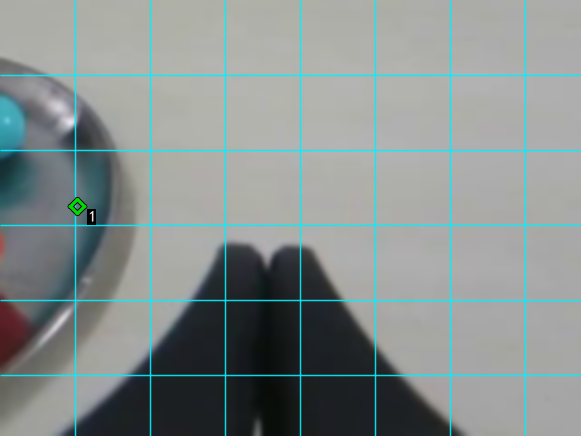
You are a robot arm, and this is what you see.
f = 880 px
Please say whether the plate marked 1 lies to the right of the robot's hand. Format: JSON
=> {"answer": false}
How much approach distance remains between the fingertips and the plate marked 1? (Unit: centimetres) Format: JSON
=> {"answer_cm": 24.3}
